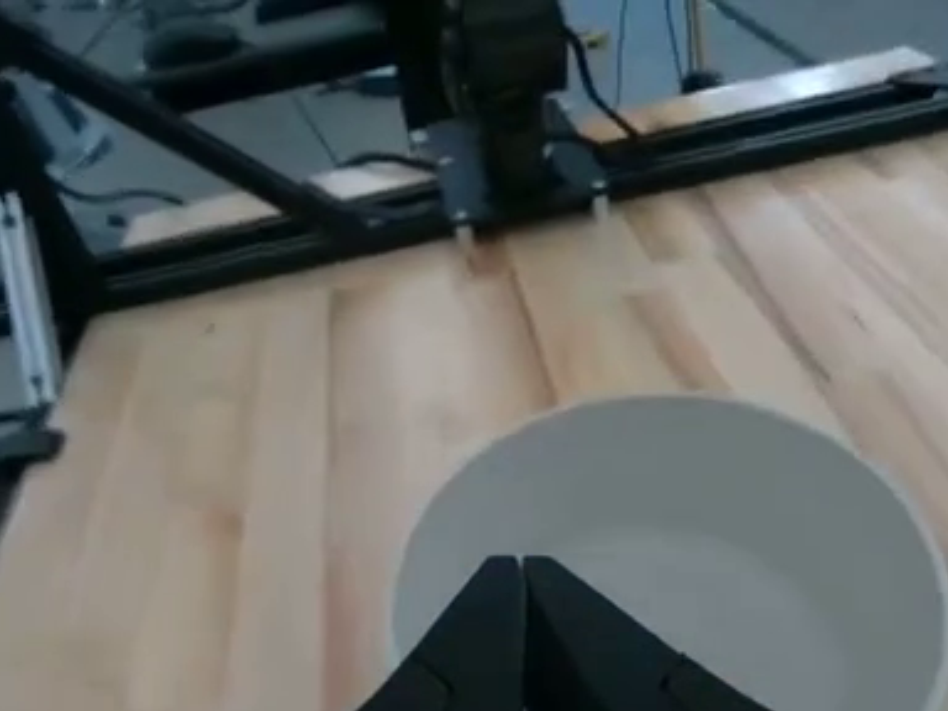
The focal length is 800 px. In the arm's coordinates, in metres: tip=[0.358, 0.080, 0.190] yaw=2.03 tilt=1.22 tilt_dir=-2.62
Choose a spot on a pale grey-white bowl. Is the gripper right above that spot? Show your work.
Pale grey-white bowl: at (714, 514)
Going straight down, the gripper lands: below the image
Gap right in the image ≈ 0.067 m
Gap up in the image ≈ 0.155 m
Image right, in the arm's axes = (cos(yaw), sin(yaw)) = (cos(2.03), sin(2.03)) = (-0.443, 0.896)
Image up, in the arm's axes = (-sin(yaw), cos(yaw)) = (-0.896, -0.443)
Move = gap right × image right + gap up × image up = 0.067 × (-0.443, 0.896) + 0.155 × (-0.896, -0.443) = (-0.169, -0.009) m
Target = tip + move = (0.358, 0.080) + (-0.169, -0.009) = (0.189, 0.071) m
Length of the move = √((-0.169)² + (-0.009)²) = 0.169 m
Lined up (within 0.02 m)? 0.169 ≥ 0.02, so no
